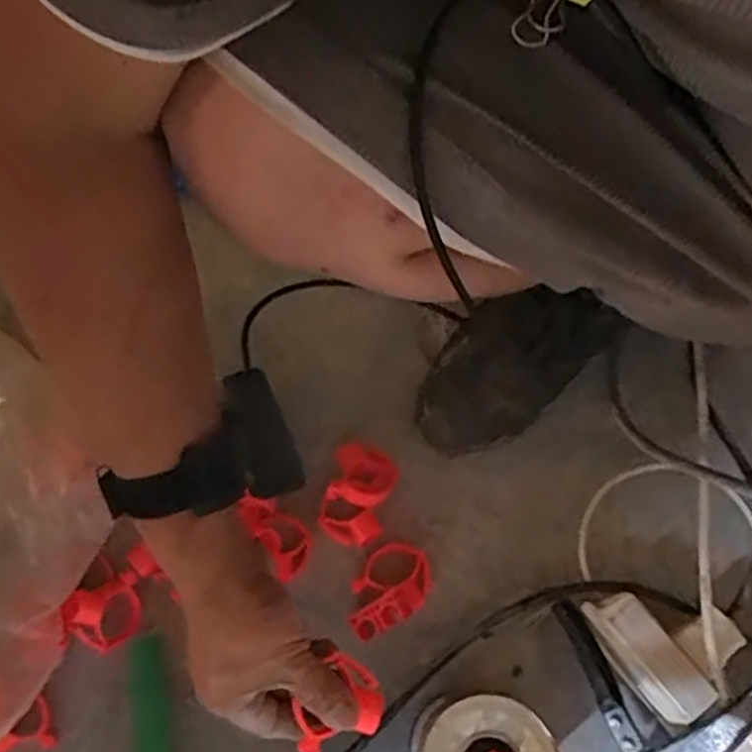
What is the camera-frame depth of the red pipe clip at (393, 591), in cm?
56.9
